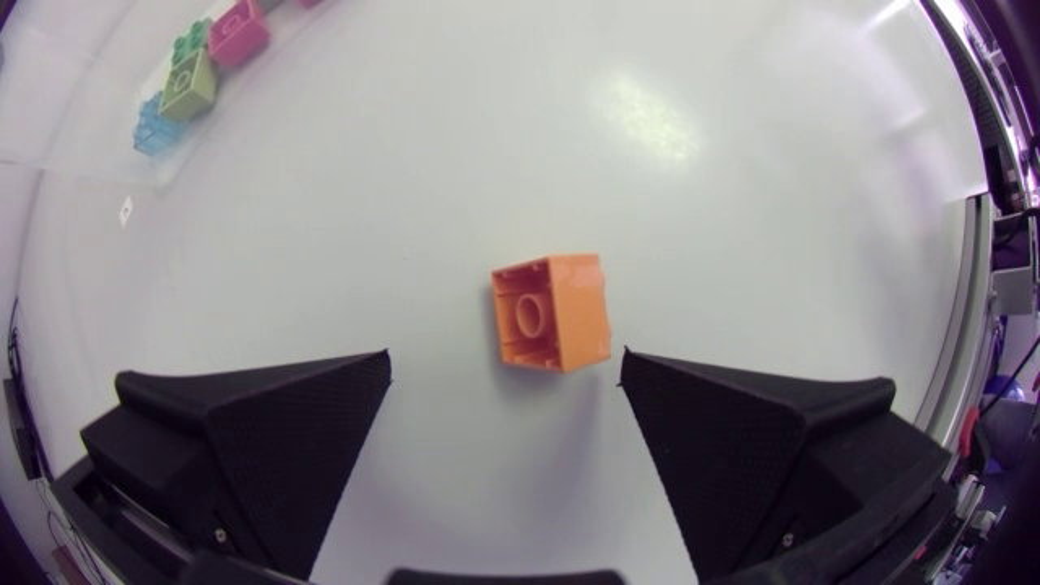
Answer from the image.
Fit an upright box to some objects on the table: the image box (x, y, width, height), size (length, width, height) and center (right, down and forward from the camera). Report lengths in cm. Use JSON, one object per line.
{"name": "orange toy block", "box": [491, 254, 120, 118], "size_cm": [3.2, 3.1, 3.3], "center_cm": [0.9, 0.6, 11.4]}

